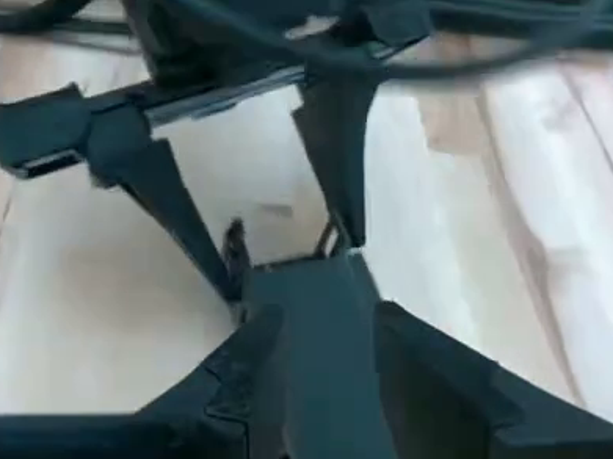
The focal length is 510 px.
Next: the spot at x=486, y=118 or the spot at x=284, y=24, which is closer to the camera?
The spot at x=284, y=24.
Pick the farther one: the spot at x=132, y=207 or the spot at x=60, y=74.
The spot at x=60, y=74.
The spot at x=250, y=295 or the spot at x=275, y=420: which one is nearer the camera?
The spot at x=275, y=420.
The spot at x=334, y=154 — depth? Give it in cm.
22.2 centimetres.
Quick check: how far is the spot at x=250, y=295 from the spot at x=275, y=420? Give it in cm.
11.6 centimetres.
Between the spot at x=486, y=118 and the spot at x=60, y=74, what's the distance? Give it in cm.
27.1 centimetres.
